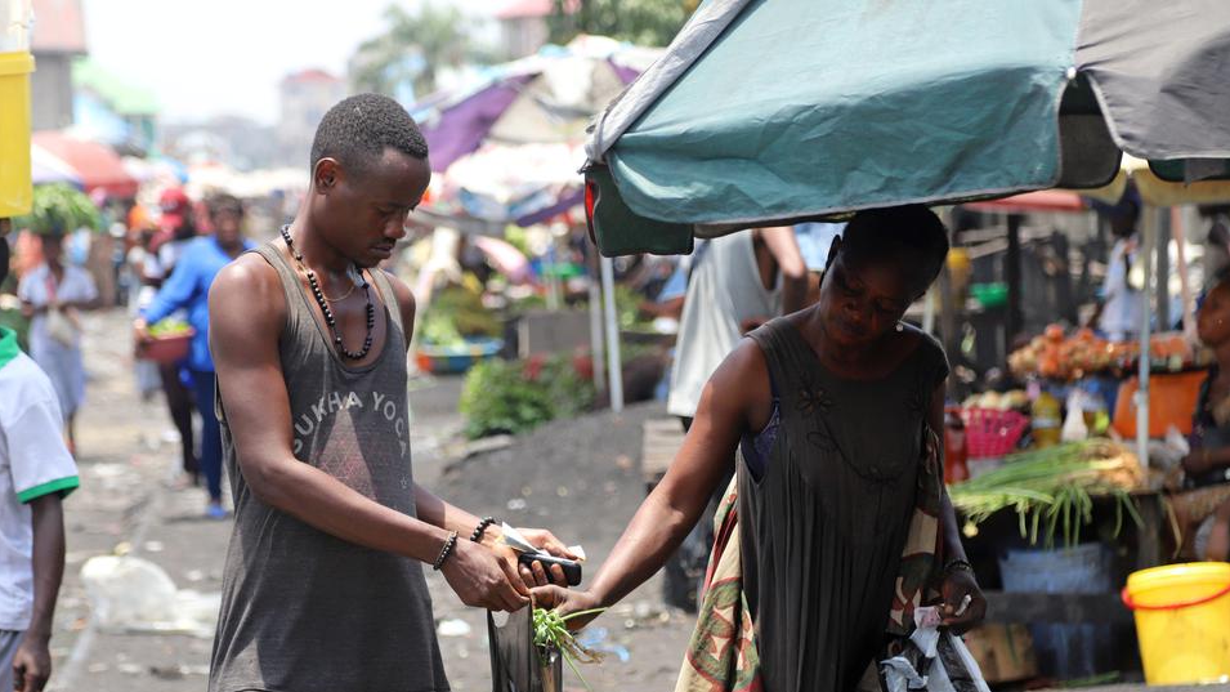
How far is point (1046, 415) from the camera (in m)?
8.281
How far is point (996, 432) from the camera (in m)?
7.973
